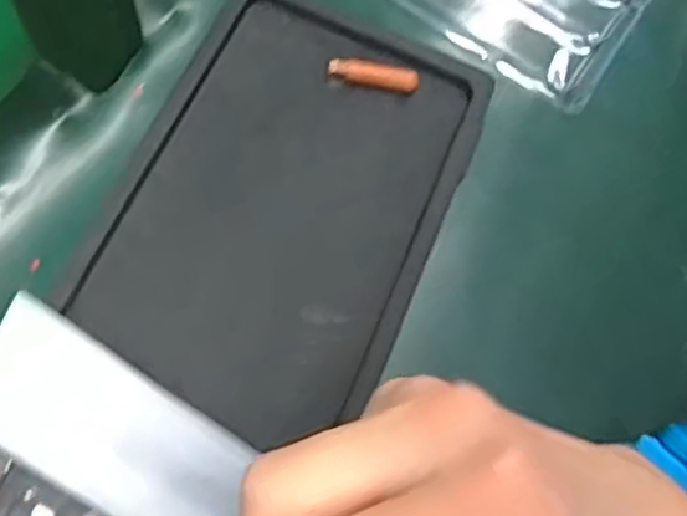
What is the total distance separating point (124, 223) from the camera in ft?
1.23

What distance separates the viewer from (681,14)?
46.7 cm

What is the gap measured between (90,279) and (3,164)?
0.08m

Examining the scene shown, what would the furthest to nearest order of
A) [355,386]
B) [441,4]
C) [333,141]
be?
[441,4], [333,141], [355,386]

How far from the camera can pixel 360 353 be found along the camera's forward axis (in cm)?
36.8

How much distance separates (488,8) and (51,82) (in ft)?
0.85

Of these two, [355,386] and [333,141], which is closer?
[355,386]

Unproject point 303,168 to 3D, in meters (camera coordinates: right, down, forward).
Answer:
(-0.022, -0.049, 0.399)

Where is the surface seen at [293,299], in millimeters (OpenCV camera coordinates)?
(-26, 19, 376)

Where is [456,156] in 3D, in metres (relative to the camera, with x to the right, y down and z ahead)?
(0.060, -0.056, 0.407)

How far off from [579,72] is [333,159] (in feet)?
0.53

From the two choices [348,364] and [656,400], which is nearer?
[348,364]

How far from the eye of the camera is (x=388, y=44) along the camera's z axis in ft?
1.40

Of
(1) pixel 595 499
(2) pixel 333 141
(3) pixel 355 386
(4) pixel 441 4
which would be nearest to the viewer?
(1) pixel 595 499

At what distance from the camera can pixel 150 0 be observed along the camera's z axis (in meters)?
0.41

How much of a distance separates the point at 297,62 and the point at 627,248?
20.6 centimetres

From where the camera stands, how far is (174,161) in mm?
387

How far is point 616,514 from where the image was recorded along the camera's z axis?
0.724ft

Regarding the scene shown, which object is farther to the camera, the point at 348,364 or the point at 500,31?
the point at 500,31

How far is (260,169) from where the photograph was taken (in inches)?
15.55

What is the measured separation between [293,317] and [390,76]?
0.14 metres

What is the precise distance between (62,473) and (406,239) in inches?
7.65

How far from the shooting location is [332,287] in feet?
1.24
